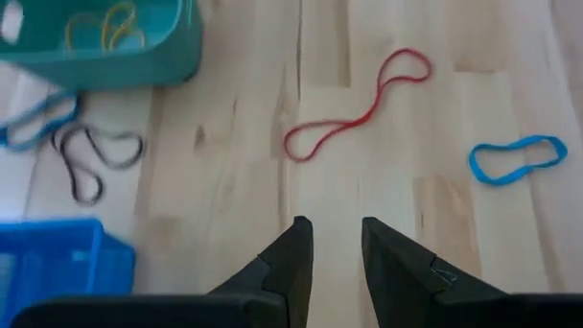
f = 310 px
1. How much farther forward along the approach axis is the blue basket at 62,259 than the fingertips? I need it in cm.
Approximately 10.2 centimeters.
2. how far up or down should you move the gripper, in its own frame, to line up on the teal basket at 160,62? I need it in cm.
Up by 5.6 centimeters.
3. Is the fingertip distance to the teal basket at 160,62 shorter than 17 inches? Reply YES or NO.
YES.
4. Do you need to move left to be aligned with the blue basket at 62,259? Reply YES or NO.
YES.
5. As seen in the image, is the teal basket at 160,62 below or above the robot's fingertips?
Above.
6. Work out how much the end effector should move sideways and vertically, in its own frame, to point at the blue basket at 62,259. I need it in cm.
Left by 19.9 centimeters and down by 8.5 centimeters.
